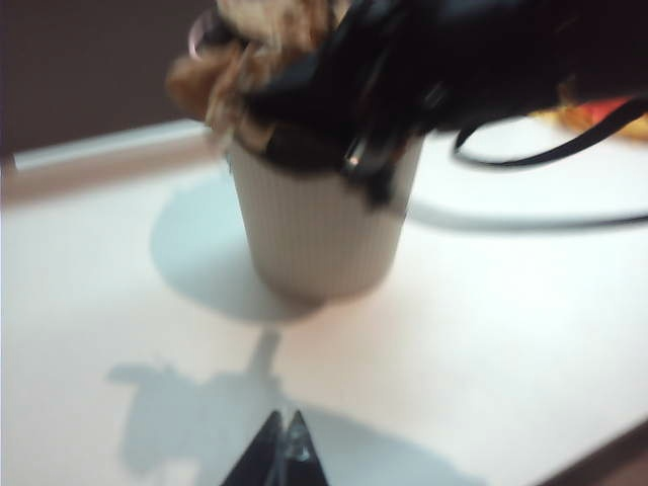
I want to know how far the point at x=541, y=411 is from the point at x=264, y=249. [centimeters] 33 centimeters
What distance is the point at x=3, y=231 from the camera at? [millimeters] 628 millimeters
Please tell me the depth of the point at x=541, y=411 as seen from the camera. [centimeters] 46 centimeters
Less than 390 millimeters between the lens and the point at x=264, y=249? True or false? false
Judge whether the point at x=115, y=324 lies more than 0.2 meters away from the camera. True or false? true
